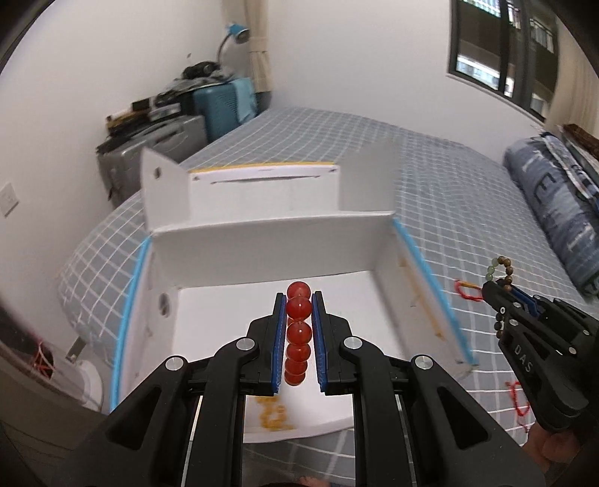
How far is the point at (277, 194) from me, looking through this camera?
0.496 m
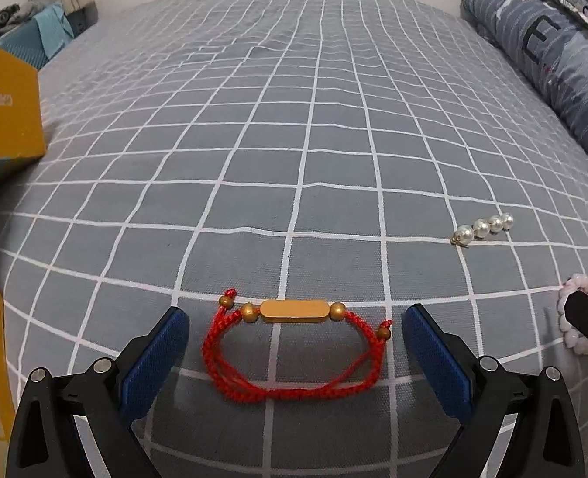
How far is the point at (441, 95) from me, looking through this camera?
0.275 m
